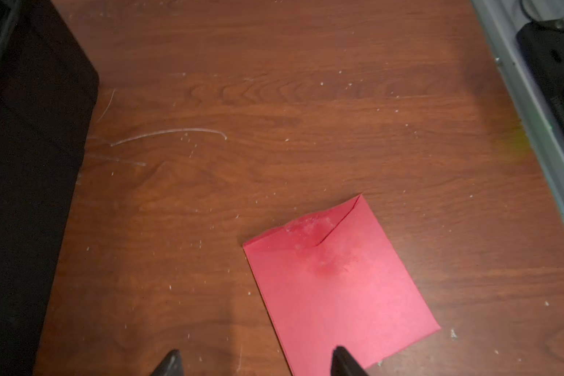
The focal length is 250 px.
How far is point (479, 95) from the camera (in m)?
0.245
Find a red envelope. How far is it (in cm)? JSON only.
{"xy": [339, 292], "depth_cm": 19.1}
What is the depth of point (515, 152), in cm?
22.3
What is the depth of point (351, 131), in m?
0.238
